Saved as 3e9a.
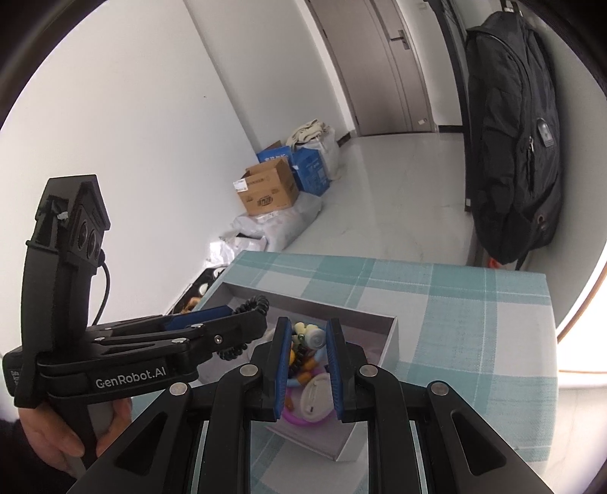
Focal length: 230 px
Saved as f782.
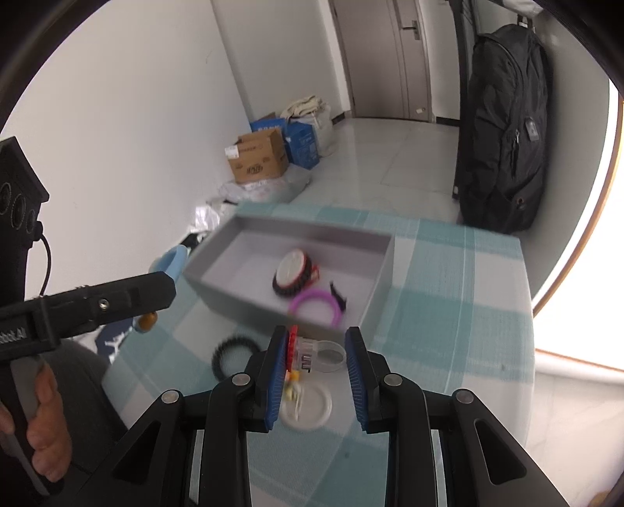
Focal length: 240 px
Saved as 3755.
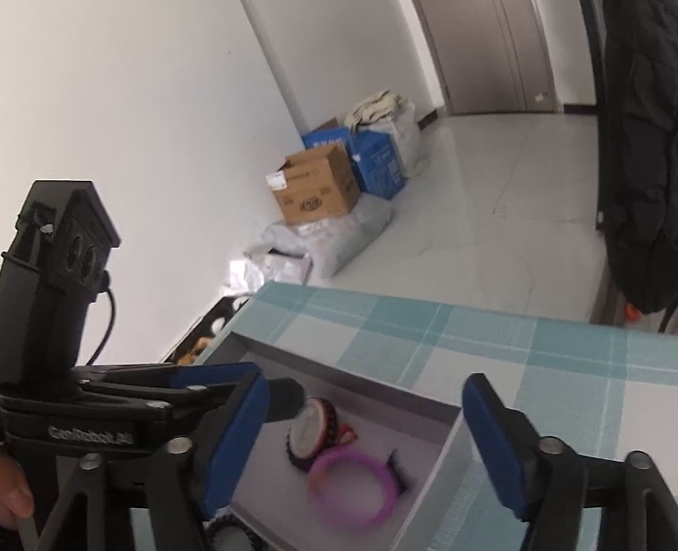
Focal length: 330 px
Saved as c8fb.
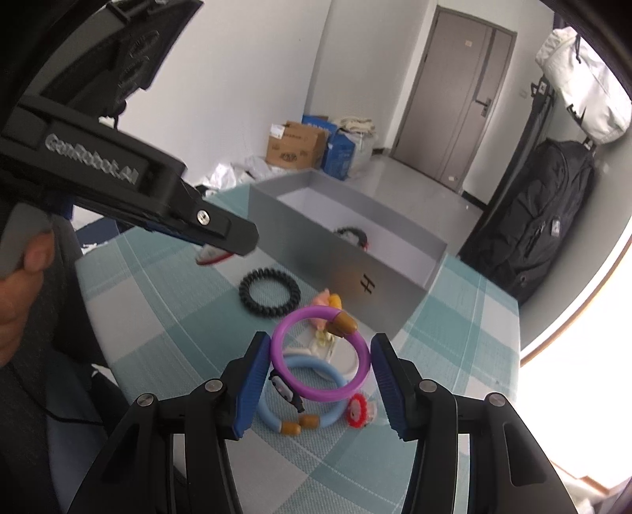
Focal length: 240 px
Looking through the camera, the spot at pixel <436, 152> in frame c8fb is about 204cm away.
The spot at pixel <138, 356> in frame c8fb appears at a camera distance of 13cm.
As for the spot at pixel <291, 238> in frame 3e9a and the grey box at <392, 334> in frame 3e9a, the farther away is the spot at pixel <291, 238> in frame 3e9a.
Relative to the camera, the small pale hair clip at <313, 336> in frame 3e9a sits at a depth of 11cm.
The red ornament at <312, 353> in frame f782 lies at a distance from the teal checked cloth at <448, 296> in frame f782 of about 16cm.
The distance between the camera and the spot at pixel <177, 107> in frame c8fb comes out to 67cm.
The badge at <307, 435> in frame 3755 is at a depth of 19cm.
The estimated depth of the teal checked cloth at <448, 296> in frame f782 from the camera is 21cm.
